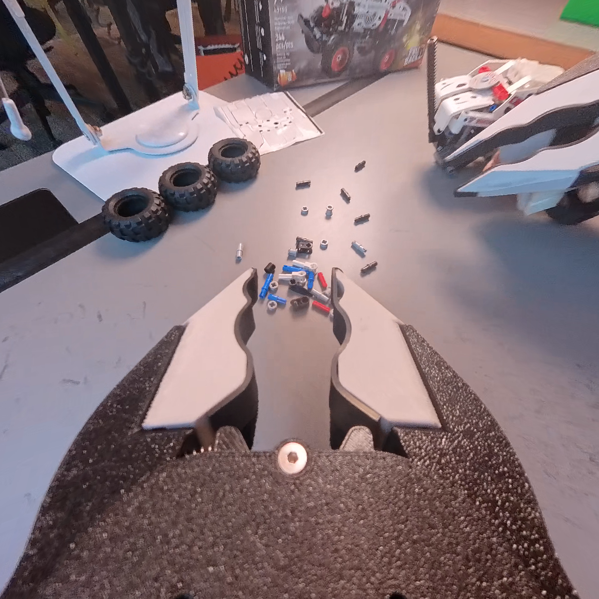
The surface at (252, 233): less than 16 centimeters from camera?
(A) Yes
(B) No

(B)

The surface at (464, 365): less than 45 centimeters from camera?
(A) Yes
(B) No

(A)

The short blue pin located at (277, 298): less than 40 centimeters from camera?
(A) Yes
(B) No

(A)

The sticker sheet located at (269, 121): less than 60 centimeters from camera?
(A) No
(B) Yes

(B)

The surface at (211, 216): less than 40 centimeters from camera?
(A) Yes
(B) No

(A)

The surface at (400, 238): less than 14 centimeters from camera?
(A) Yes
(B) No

(B)

